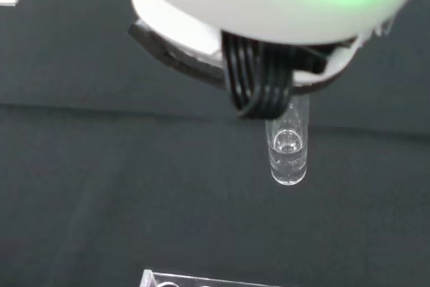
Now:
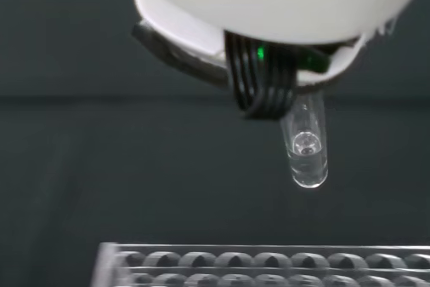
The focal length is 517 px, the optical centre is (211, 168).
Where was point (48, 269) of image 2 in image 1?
out of view
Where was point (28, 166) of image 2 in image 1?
[71, 181]
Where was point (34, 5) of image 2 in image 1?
[88, 17]
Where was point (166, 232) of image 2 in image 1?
[213, 261]
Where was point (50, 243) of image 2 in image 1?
[88, 264]
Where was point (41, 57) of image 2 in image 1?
[92, 69]
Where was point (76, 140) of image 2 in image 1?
[123, 157]
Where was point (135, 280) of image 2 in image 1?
out of view
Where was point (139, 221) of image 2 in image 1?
[184, 248]
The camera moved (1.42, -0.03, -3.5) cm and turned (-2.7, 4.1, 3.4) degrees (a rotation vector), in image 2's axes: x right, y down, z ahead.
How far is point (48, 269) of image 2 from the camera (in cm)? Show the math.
Match in image 1: out of view, so can't triangulate
Depth: about 42.6 cm
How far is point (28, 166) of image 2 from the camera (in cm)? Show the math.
Match in image 1: (71, 181)
Lens distortion: small
Corrected for the turn = (71, 181) rotated by (2.7, -4.1, -3.4) degrees = (31, 166)
Disparity in x = 31 - 28 = 3 px, too small to triangulate
Depth: about 49.1 cm
